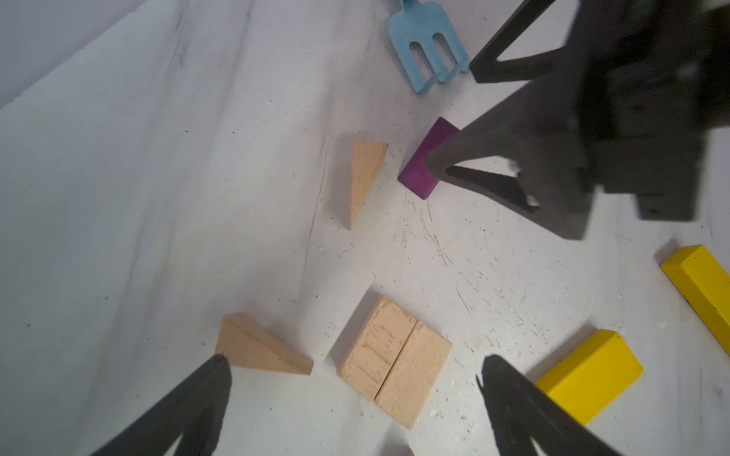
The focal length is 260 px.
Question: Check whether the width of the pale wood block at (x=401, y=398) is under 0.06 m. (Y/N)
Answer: Y

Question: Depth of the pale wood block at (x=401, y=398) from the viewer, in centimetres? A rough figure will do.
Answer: 17 cm

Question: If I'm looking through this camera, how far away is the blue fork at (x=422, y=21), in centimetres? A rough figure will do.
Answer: 25 cm

